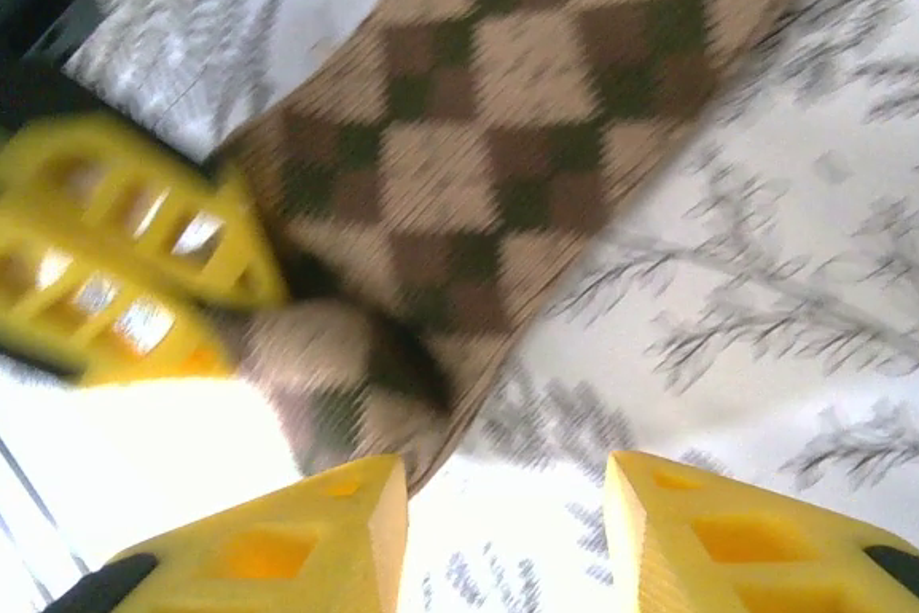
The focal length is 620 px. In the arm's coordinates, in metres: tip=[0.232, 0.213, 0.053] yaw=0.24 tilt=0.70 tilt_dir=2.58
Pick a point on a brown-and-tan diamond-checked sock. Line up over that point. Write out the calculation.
Brown-and-tan diamond-checked sock: at (566, 11)
Spot straight below the gripper: (609, 420)
Error right in the picture ≈ -0.002 m
Error up in the picture ≈ 0.084 m
Picture right, in the arm's axes = (cos(yaw), sin(yaw)) = (cos(0.24), sin(0.24)) = (0.971, 0.238)
Picture up, in the arm's axes = (-sin(yaw), cos(yaw)) = (-0.238, 0.971)
Move = error right · picture right + error up · picture up = -0.002 · (0.971, 0.238) + 0.084 · (-0.238, 0.971) = (-0.022, 0.081) m
Goal = tip + move = (0.232, 0.213) + (-0.022, 0.081) = (0.210, 0.294) m
Distance to move = √((-0.022)² + 0.081²) = 0.084 m
Lined up before moving (within 0.02 m)? 0.084 ≥ 0.02, so no
